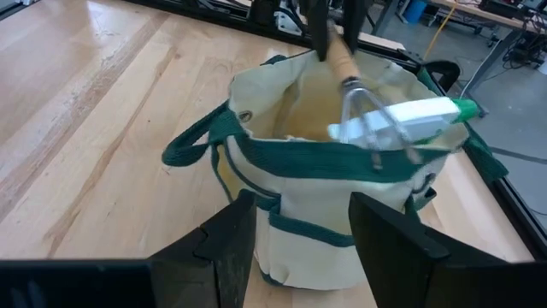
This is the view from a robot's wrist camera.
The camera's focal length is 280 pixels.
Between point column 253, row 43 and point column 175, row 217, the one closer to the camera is point column 175, row 217.
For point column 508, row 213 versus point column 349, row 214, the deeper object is point column 508, row 213.
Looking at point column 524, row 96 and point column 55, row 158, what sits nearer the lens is point column 55, row 158.
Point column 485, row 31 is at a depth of 3806 millimetres.
